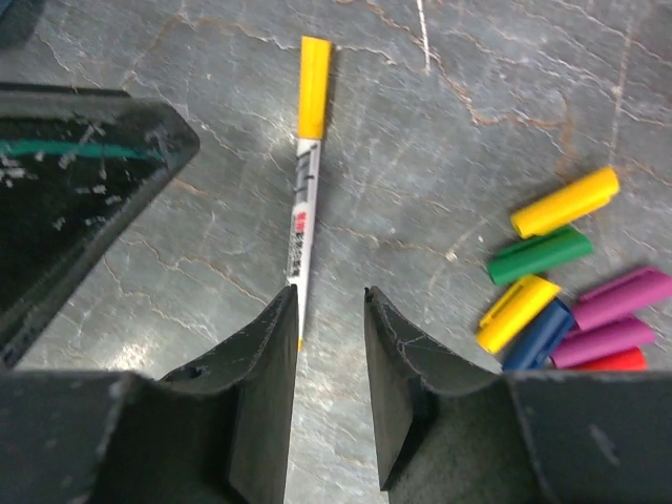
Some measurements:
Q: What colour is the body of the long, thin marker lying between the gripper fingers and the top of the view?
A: Its body is white.
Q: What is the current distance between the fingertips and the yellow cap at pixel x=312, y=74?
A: roughly 0.092 meters
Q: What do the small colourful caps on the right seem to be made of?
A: Plastic
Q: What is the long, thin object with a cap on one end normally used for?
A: Drawing or writing
